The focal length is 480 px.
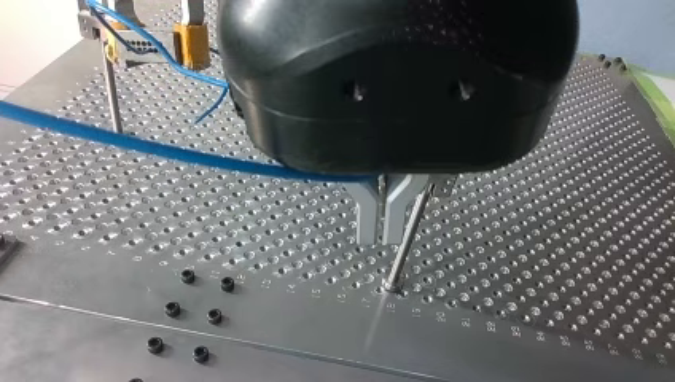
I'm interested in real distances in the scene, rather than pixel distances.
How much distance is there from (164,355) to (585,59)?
848mm

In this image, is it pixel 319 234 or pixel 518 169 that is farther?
pixel 518 169

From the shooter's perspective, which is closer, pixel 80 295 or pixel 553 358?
pixel 80 295

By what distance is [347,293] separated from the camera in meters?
0.386

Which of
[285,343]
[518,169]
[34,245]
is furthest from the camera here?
[518,169]

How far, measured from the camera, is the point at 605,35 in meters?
0.912

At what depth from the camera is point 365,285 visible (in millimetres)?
395

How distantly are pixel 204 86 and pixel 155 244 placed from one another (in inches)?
10.20

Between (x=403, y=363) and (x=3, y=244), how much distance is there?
0.306 metres

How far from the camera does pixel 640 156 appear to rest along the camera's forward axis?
0.628 m

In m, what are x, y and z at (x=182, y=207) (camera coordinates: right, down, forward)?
(-0.141, 0.001, 0.425)

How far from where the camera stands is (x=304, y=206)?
455 mm

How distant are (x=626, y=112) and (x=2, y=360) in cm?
79.6

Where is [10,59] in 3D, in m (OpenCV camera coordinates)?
(-1.069, -0.471, 1.551)

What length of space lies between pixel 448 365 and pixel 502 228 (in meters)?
0.175

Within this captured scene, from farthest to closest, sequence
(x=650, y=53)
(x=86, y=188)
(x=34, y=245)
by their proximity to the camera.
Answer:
(x=650, y=53) → (x=86, y=188) → (x=34, y=245)

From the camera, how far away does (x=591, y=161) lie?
1.962ft

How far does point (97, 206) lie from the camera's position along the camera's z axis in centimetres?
41.0

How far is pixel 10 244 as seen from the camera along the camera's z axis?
0.361 metres

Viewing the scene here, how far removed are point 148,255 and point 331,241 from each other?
0.150 m

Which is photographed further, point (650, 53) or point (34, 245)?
point (650, 53)

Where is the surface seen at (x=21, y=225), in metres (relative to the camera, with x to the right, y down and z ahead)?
(-0.253, 0.015, 0.381)

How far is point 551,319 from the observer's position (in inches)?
15.70
